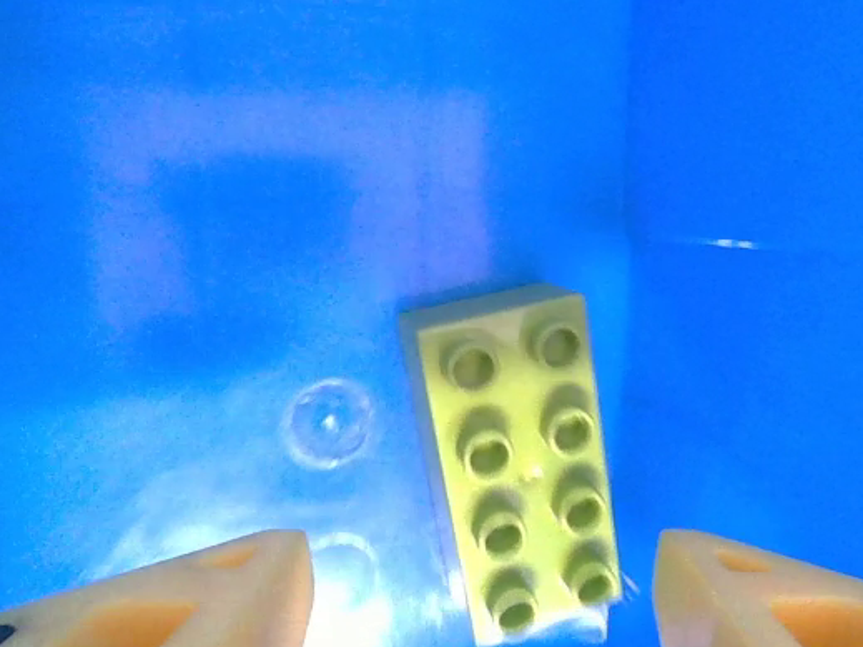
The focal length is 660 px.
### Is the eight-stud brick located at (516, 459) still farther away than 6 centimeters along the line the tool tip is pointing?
no

